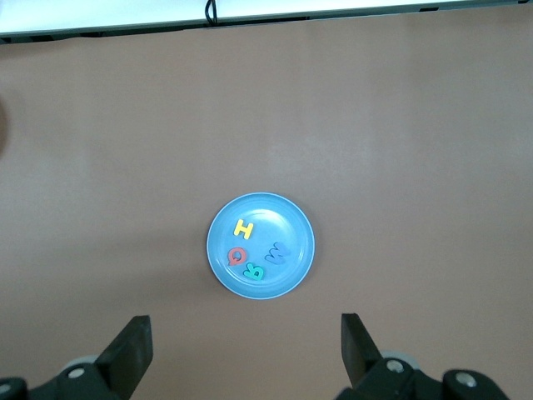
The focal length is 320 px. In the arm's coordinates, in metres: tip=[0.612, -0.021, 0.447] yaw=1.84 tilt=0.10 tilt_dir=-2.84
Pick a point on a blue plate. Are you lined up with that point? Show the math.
Blue plate: pixel (260, 237)
Spot straight below the gripper: (261, 229)
Offset right in the image ≈ -0.003 m
Offset up in the image ≈ -0.014 m
Image right, in the arm's axes = (cos(yaw), sin(yaw)) = (cos(1.84), sin(1.84)) = (-0.266, 0.964)
Image up, in the arm's axes = (-sin(yaw), cos(yaw)) = (-0.964, -0.266)
Move = offset right * image right + offset up * image up = -0.003 * (-0.266, 0.964) + (-0.014) * (-0.964, -0.266) = (0.014, 0.001) m
Target = tip + move = (0.612, -0.021) + (0.014, 0.001) = (0.626, -0.020) m
Distance to move = sqrt(0.014^2 + 0.001^2) = 0.014 m
Lined up (within 0.02 m)? 0.014 < 0.02, so yes
